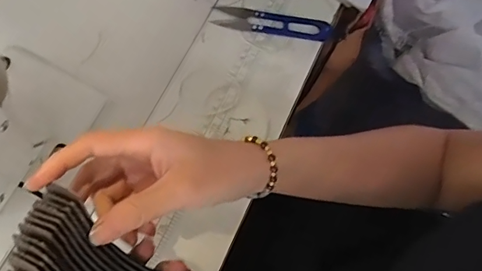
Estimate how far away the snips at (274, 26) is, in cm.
45.3
